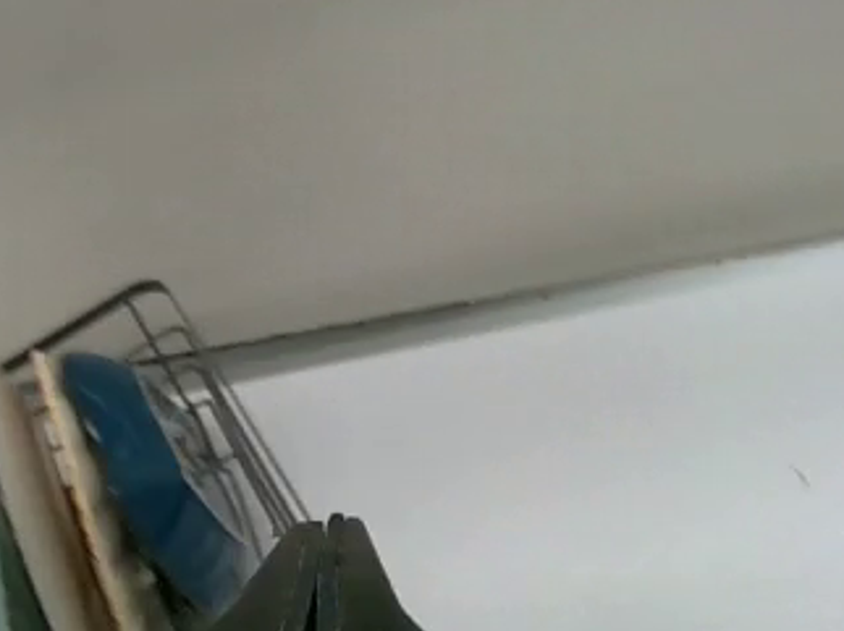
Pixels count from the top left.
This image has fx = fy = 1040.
Along the approach axis only, how far from the fingertips to the dark blue plate near (158,483)? 19.2 cm
How far to the side of the end effector does the dark blue plate near (158,483) lie? 8.5 cm left
